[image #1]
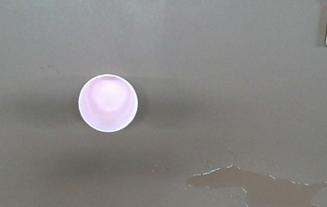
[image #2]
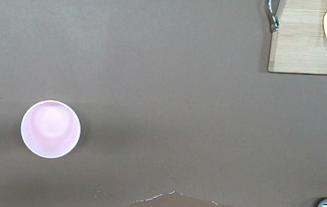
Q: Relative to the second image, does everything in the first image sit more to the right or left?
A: right
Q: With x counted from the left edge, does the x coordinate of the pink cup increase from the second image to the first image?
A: yes
